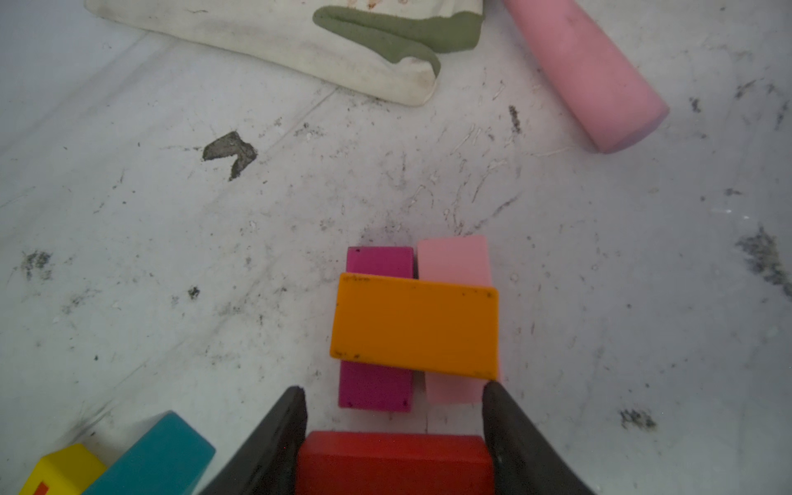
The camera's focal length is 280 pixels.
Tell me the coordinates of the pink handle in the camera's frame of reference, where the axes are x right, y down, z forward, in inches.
[3.6, -2.0, 4.5]

